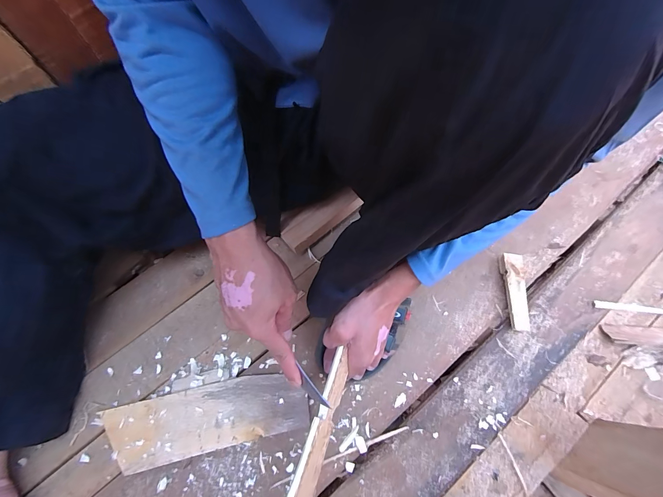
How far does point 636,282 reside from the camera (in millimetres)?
524

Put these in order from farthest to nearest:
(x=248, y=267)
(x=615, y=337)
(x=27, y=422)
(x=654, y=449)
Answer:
(x=615, y=337), (x=27, y=422), (x=654, y=449), (x=248, y=267)

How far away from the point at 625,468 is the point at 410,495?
242 mm

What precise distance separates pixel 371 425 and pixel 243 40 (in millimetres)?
487

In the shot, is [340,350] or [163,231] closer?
[340,350]

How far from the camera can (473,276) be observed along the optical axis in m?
0.533

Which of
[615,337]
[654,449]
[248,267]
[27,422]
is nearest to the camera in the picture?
[248,267]

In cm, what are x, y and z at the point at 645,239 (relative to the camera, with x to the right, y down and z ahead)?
(52.7, -1.4, 54.7)

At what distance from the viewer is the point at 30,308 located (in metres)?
0.390

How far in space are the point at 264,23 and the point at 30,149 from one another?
0.941 ft

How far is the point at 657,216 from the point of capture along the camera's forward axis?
0.562m

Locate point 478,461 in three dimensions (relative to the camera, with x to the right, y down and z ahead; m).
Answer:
(0.198, 0.287, 0.439)

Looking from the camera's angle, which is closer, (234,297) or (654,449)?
(234,297)

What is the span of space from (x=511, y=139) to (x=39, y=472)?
68.5 cm

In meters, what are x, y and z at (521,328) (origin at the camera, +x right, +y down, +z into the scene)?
(0.280, 0.117, 0.479)

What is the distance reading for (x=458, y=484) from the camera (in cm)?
42.9

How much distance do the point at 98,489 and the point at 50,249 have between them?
334 millimetres

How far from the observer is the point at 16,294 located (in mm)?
378

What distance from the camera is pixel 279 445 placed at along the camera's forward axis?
1.481 feet

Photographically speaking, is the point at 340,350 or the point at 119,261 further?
the point at 119,261

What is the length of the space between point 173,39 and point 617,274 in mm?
677

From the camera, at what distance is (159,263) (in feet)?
1.854

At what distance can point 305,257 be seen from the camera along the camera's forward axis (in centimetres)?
55.7
